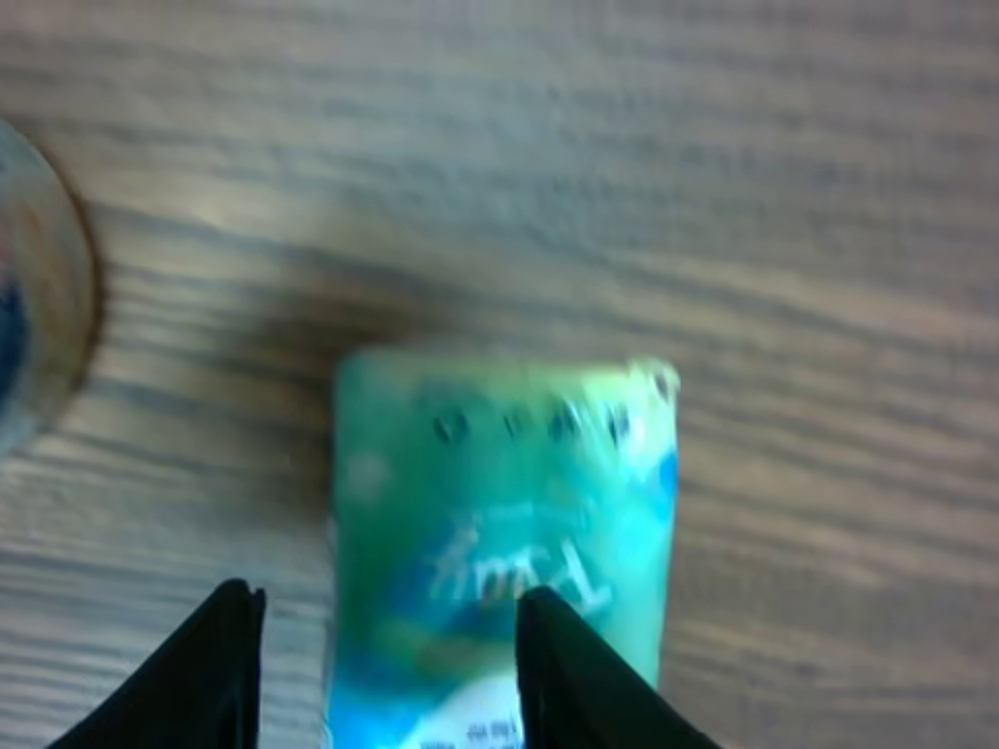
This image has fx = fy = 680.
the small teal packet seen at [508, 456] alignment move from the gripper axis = right 1 centimetre / up 2 centimetres
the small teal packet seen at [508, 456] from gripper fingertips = 3 centimetres
